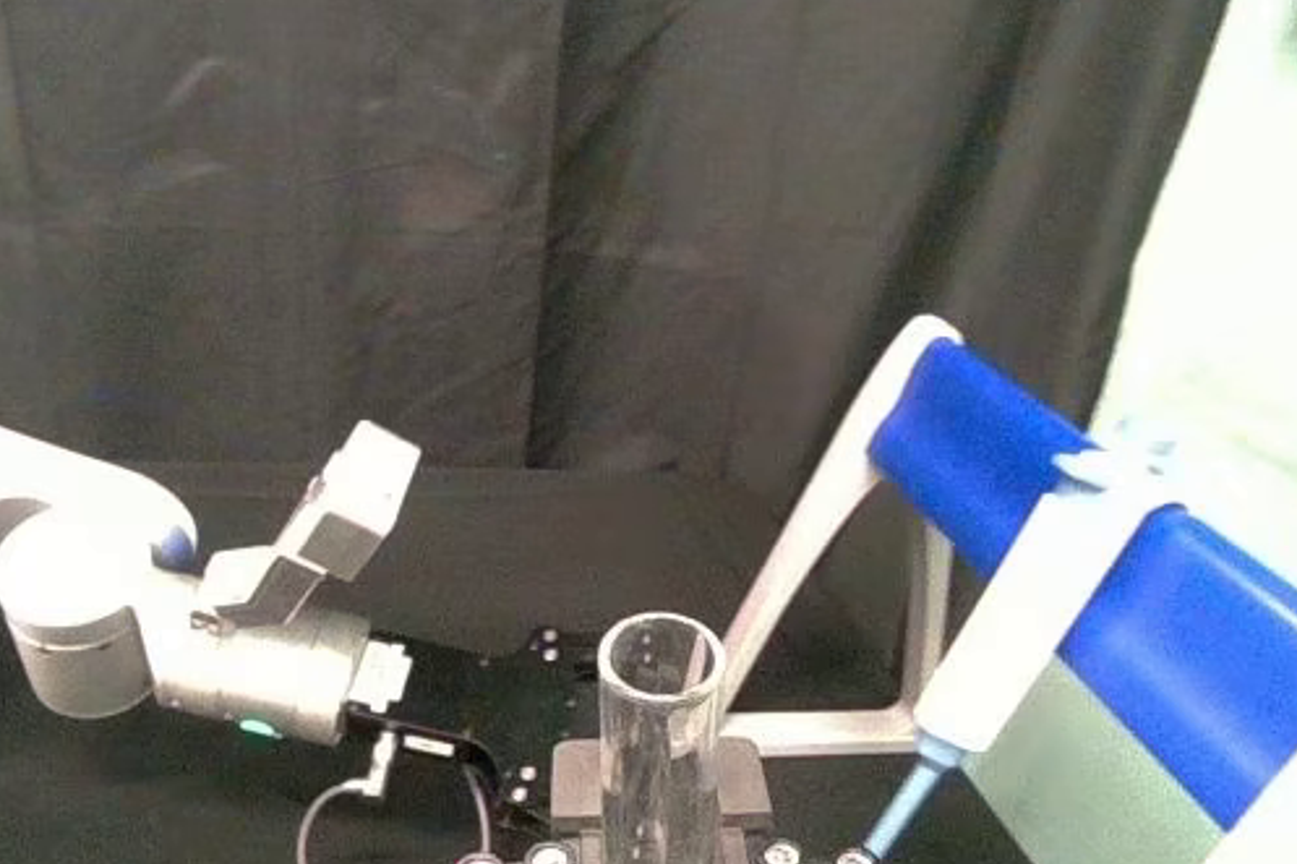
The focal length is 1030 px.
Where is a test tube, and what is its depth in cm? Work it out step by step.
Position in the image: (658, 661)
Opposite edges: (604, 797), (716, 797)
Apparent size = 716 - 604 = 112 px
Physical size: about 1.8 cm
Depth = focal length * physical size / apparent size = 1030 * 1.8 / 112 = 16.6 cm
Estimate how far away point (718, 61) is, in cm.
78.0
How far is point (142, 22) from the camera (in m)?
0.69
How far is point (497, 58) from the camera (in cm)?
73.6
